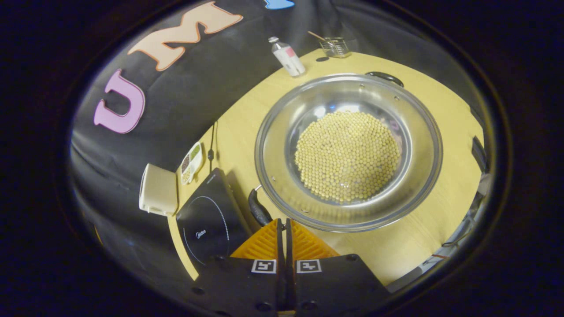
A straight line from the point at <296, 71> to the bottle at <287, 56> would be 6.6 cm long.
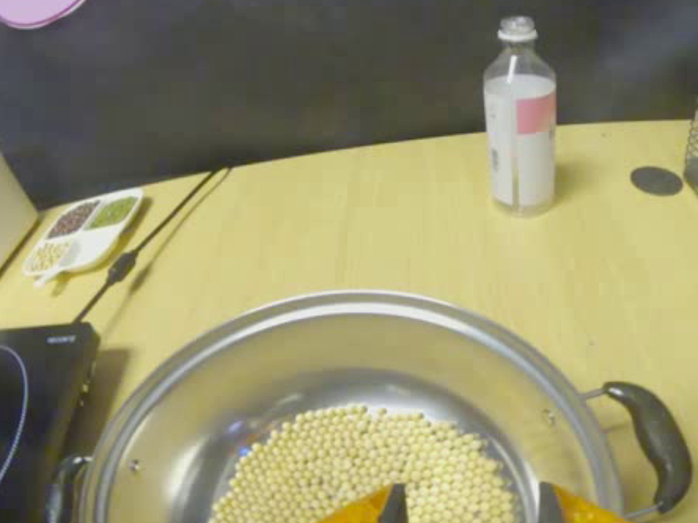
A straight line from the wide steel pot at <159, 443> to the point at <670, 153> would be 55.6 cm long.
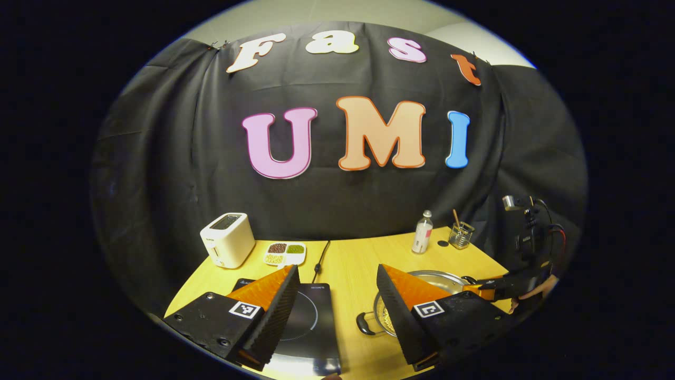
A straight line from the pot at <448, 278> to the cooktop at <311, 316> would be 39.6 cm long.
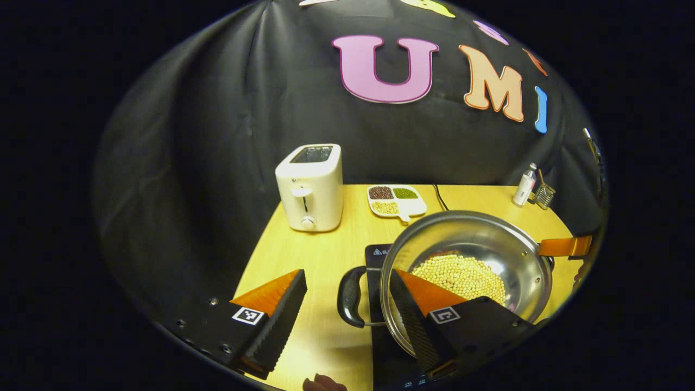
A straight line from the pot at <478, 244> to the point at <326, 231> would be 29.9 cm long.
